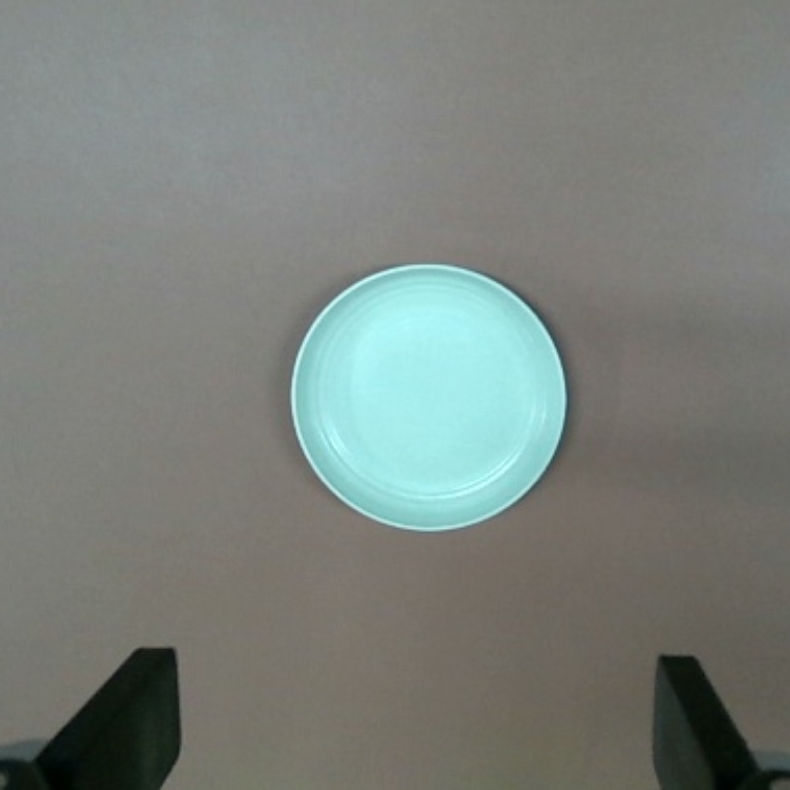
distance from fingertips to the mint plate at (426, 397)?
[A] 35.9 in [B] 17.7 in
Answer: B
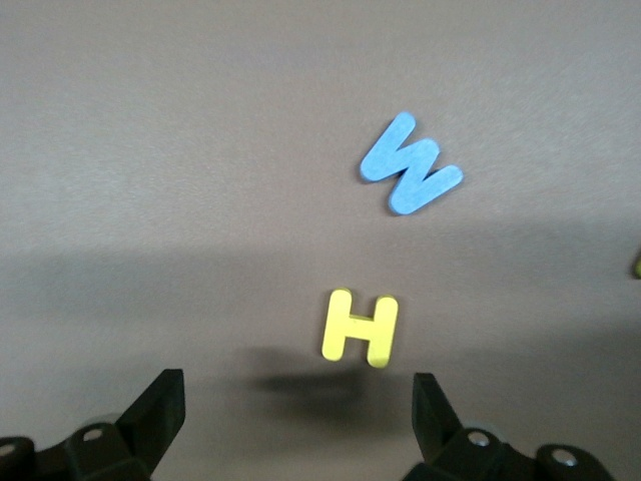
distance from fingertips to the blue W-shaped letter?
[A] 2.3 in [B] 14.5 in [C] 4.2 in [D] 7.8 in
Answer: C
